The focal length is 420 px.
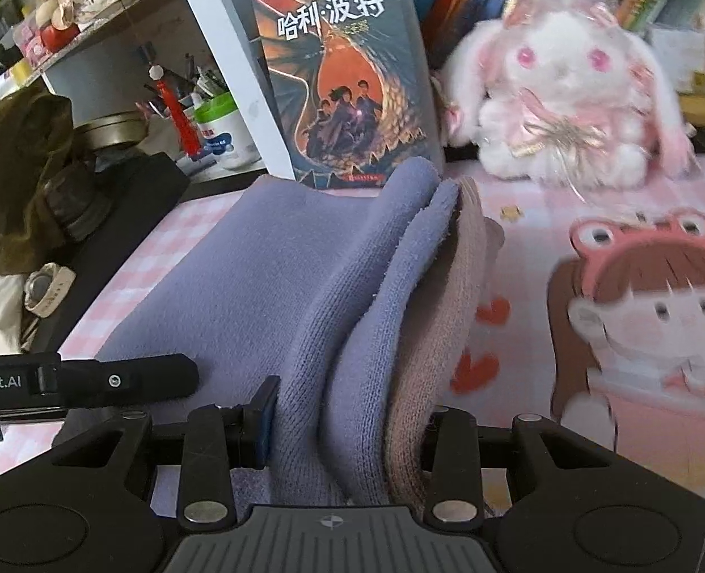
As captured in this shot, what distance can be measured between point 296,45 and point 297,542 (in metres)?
0.419

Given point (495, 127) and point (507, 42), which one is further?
point (495, 127)

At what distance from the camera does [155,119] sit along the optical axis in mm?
616

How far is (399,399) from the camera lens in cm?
9.9

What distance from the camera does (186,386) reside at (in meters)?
0.139

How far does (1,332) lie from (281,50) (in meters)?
0.462

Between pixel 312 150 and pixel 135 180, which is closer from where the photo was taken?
pixel 312 150

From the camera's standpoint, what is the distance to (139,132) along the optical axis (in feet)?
1.902

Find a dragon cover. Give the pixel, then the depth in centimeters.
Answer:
(343, 80), 36.3 centimeters

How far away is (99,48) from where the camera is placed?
0.608 metres

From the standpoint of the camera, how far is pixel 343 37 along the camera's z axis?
1.110ft

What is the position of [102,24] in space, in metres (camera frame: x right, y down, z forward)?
(-0.349, -0.376, 0.440)

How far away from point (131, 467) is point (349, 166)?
38.2 cm

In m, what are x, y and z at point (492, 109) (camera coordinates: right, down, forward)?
(0.123, -0.153, 0.332)

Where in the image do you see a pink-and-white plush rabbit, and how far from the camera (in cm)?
(565, 92), 27.7 cm

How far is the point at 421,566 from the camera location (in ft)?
0.152

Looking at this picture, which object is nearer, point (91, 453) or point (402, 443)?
point (91, 453)

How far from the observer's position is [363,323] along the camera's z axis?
113mm

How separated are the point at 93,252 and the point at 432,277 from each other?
464 millimetres
